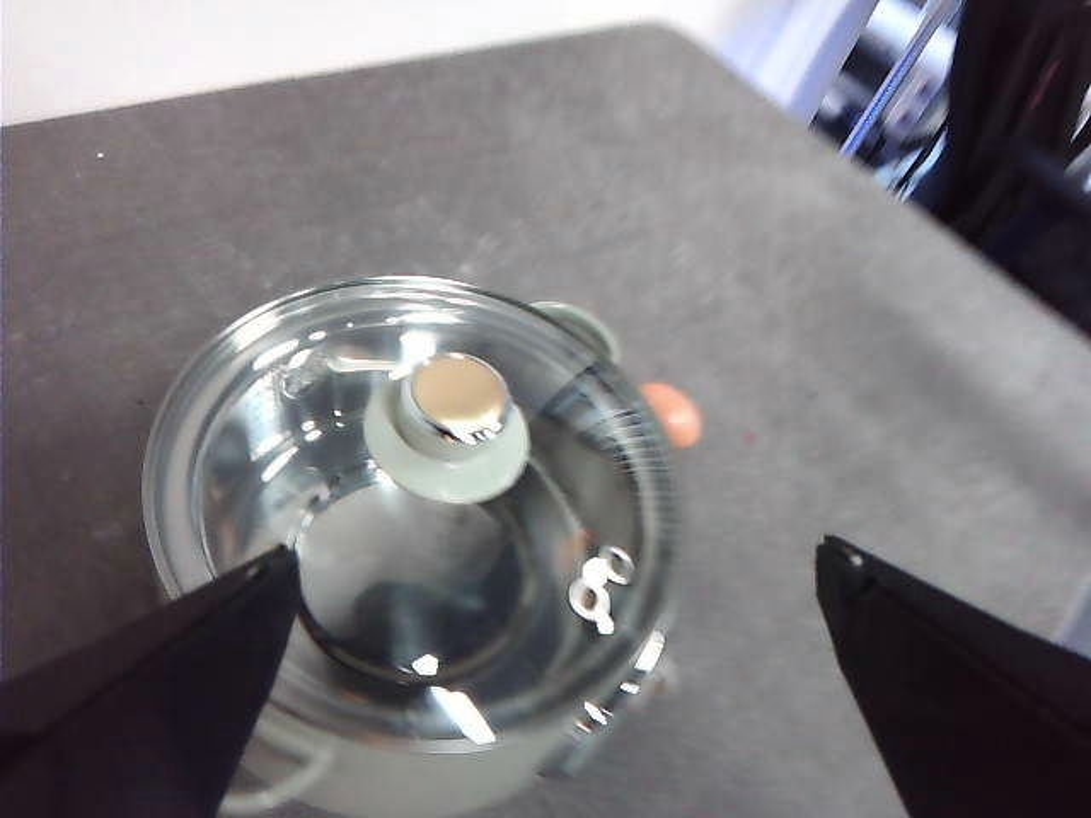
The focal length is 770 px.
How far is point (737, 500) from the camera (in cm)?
56.7
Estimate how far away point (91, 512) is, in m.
0.438
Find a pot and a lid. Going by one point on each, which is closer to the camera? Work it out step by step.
Pot: pixel (510, 774), depth ≈ 30.1 cm
Lid: pixel (307, 510), depth ≈ 44.2 cm
Depths: 30.1 < 44.2
Closer: pot
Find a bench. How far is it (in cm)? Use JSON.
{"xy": [428, 152], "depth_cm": 71.4}
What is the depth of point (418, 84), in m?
0.778
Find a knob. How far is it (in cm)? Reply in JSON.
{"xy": [452, 425], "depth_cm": 30.3}
